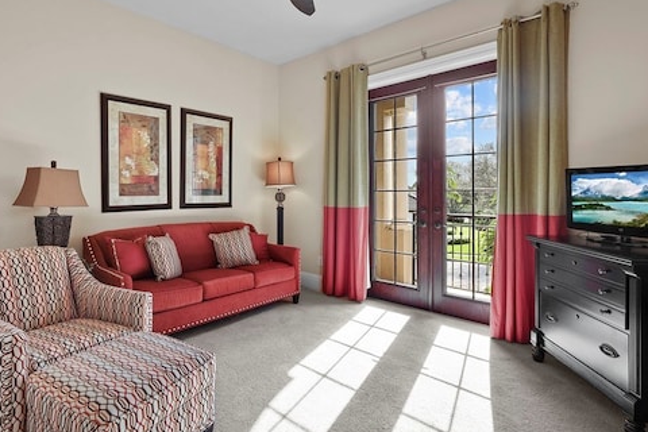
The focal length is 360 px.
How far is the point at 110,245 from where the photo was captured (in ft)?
9.19

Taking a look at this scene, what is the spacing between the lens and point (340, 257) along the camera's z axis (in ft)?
13.6

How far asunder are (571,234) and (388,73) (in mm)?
2172

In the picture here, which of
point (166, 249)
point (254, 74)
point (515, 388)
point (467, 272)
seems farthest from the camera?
point (254, 74)

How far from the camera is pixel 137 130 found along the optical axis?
3332 mm

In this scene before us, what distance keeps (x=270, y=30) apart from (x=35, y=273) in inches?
124

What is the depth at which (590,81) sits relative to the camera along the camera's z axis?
2.78 meters

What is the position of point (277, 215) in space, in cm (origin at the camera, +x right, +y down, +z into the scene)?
(-63, -2, 464)

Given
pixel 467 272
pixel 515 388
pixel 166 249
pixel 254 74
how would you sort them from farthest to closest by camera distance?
pixel 254 74 > pixel 467 272 > pixel 166 249 > pixel 515 388

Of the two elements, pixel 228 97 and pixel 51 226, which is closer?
pixel 51 226

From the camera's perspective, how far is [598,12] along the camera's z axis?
107 inches

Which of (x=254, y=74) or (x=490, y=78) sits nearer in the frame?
(x=490, y=78)

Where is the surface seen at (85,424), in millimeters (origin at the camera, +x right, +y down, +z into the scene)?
(-857, 744, 1258)

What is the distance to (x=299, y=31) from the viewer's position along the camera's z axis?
382 centimetres

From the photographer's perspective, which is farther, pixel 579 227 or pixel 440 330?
pixel 440 330

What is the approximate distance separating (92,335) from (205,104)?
2.91 m

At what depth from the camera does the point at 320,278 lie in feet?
14.7

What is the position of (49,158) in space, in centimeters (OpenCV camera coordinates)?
(-231, -48, 276)

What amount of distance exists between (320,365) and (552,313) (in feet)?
5.17

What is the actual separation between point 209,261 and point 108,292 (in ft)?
5.23

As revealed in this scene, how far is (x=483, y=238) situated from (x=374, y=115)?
1725mm

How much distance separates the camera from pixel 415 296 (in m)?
3.96

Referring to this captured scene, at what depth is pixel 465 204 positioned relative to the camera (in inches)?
142
